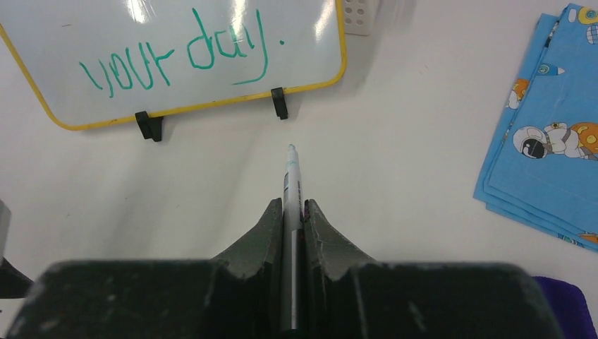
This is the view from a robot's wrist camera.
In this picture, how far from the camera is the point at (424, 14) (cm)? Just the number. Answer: 40.9
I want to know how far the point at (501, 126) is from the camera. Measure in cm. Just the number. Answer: 32.4
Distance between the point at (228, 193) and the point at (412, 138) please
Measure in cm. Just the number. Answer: 20.8
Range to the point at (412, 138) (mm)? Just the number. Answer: 332
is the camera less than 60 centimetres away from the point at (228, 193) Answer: yes
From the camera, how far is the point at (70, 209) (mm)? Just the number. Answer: 339
